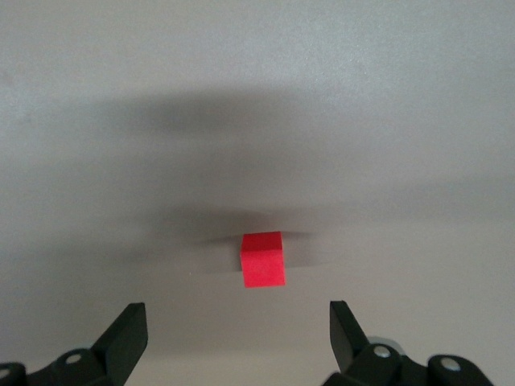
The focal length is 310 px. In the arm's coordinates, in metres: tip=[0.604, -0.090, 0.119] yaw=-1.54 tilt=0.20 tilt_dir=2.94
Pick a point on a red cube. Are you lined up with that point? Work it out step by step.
Red cube: pixel (261, 256)
Going straight down, the gripper lands at: (252, 218)
Offset right in the picture ≈ 0.009 m
Offset up in the picture ≈ -0.020 m
Picture right, in the arm's axes = (cos(yaw), sin(yaw)) = (cos(-1.54), sin(-1.54)) = (0.031, -1.000)
Picture up, in the arm's axes = (-sin(yaw), cos(yaw)) = (1.000, 0.031)
Move = offset right * picture right + offset up * picture up = 0.009 * (0.031, -1.000) + (-0.020) * (1.000, 0.031) = (-0.020, -0.010) m
New position = tip + move = (0.604, -0.090) + (-0.020, -0.010) = (0.584, -0.100) m
Distance to move = sqrt((-0.020)^2 + (-0.010)^2) = 0.022 m
Lined up (within 0.02 m)? 0.022 >= 0.02, so no
